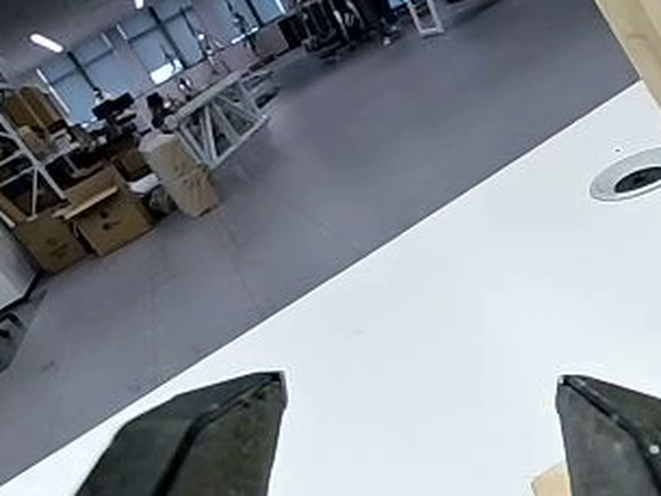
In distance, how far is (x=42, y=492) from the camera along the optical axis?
418 mm

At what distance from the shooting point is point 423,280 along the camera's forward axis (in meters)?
0.407

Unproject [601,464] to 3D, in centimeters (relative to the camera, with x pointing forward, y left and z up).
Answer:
(7.3, -3.3, -2.6)

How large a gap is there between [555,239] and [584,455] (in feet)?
0.991

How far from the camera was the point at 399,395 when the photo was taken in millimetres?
310

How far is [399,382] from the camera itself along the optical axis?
32.0 cm

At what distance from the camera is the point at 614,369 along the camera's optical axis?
9.63 inches

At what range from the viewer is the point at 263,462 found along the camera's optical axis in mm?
92

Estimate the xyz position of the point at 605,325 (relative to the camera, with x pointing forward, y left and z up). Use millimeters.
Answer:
(272, -120, -33)

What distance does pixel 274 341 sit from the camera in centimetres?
44.1

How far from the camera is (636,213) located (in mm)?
345

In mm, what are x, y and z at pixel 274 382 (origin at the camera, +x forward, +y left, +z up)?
(99, 9, -20)

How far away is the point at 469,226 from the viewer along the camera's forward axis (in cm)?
44.3

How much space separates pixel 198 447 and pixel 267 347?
37.1 centimetres
